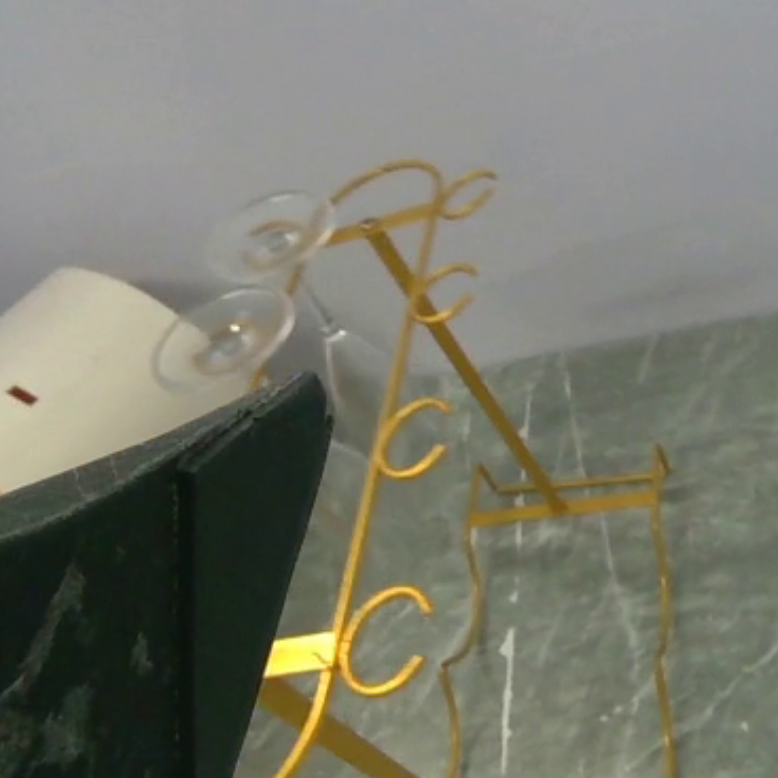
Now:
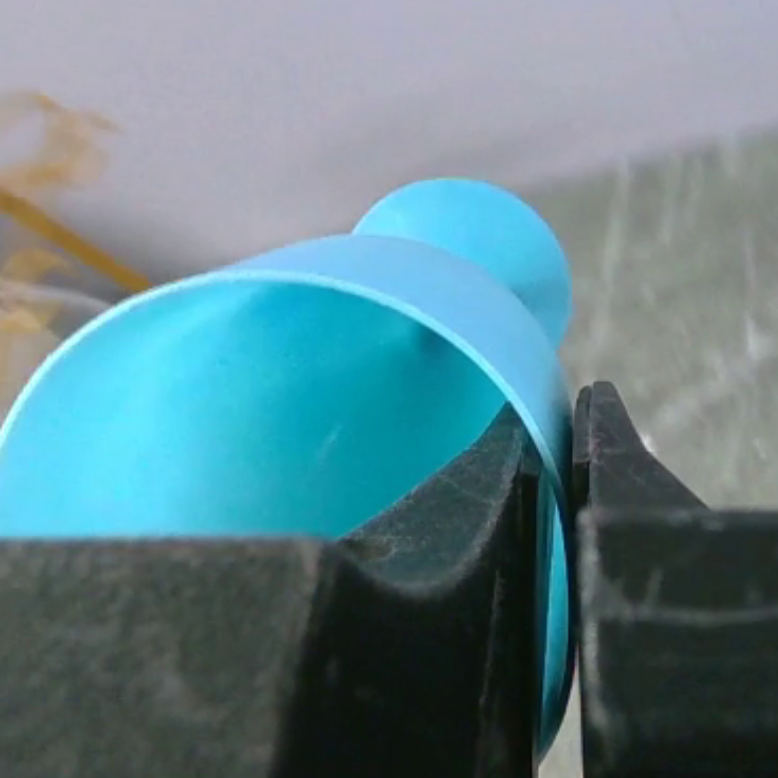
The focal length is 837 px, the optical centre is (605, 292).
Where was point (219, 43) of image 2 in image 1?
[491, 164]
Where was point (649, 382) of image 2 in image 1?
out of view
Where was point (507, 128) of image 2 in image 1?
[716, 262]
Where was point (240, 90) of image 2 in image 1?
[494, 208]
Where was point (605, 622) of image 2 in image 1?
on the gripper
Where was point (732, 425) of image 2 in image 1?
out of view
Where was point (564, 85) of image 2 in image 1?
[776, 224]
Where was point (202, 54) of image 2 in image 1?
[473, 172]
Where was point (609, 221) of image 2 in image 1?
out of view
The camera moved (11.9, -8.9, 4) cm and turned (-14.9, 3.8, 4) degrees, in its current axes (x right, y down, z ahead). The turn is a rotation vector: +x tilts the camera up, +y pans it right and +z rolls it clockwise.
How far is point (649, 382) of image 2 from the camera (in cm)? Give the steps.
In image 1: out of view, so can't triangulate
Estimated depth: about 61.1 cm
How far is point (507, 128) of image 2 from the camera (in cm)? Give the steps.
In image 1: (716, 262)
Lens distortion: small
Corrected for the turn = (716, 262) rotated by (14.9, -3.8, -4) degrees = (653, 32)
Shift in x = 653 - 507 = 146 px
Pixels from centre = 653 - 605 = 48 px
Depth = (focal length * move right - pixels from centre * move ahead) / shift = (837 * 11.9 - 48 * 4) / 146 = (9960.3 - 192) / 146 = 9768.3 / 146 = 66.9 cm
